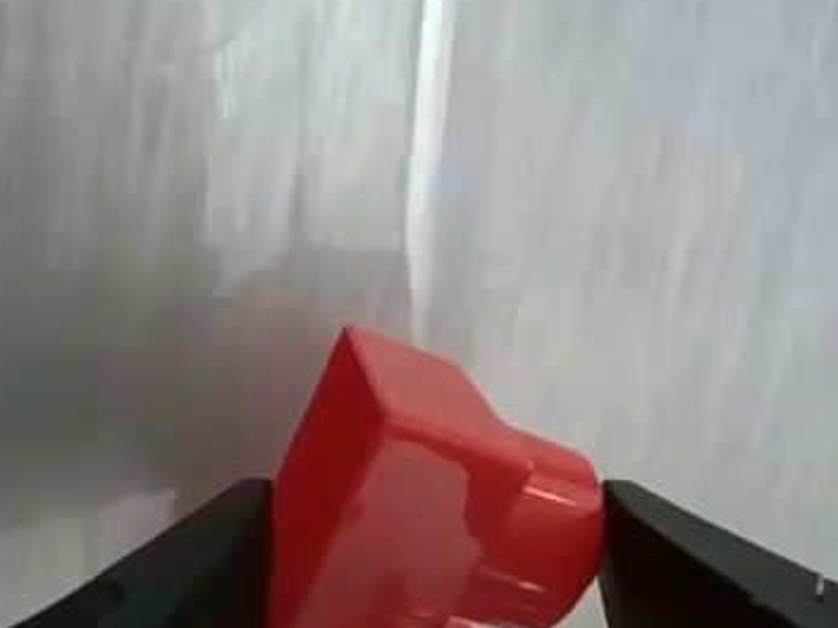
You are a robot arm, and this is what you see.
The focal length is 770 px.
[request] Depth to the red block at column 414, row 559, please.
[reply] roughly 8.8 centimetres
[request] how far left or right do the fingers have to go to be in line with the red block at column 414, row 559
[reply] left 0.5 centimetres
